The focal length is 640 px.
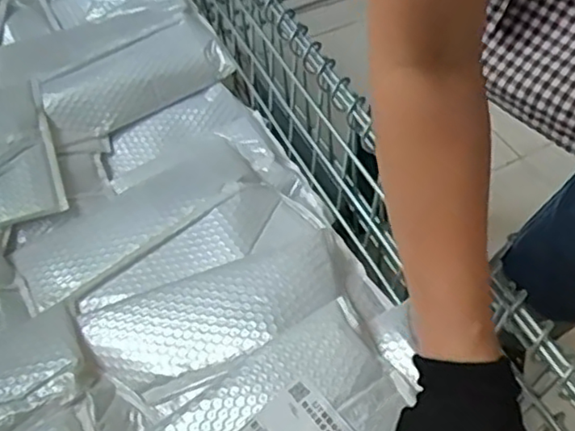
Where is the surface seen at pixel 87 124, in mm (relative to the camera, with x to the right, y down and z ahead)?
(-246, -112, 783)

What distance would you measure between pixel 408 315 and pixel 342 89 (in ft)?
0.715

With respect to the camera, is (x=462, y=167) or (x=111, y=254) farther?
(x=111, y=254)

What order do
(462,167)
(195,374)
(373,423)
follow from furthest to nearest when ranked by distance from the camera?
(195,374)
(373,423)
(462,167)

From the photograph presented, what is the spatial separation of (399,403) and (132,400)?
9.06 inches

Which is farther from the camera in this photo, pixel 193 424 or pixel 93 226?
pixel 93 226

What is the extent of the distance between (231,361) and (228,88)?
0.389 meters

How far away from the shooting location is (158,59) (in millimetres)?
816

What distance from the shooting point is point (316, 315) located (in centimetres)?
56.4

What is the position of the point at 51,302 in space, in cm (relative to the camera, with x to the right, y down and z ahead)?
(-23.5, 8.6, 63.4)

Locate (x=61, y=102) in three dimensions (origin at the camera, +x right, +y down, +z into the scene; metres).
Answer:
(-0.274, -0.137, 0.772)

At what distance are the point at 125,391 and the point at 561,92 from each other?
48.0 centimetres

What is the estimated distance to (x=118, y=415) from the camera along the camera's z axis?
55.1 centimetres

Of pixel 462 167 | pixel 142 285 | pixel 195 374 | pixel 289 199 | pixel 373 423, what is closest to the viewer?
pixel 462 167

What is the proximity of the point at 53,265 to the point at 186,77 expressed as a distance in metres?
0.292

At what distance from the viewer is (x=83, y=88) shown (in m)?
0.788

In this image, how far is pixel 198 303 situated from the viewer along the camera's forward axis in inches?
23.27

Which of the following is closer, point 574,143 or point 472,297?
point 472,297

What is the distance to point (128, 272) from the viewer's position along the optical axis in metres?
0.641

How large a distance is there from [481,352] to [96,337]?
35.3cm

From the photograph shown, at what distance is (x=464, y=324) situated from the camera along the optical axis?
16.00 inches

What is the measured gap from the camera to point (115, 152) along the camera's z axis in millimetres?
786

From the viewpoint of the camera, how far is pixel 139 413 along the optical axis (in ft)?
1.816
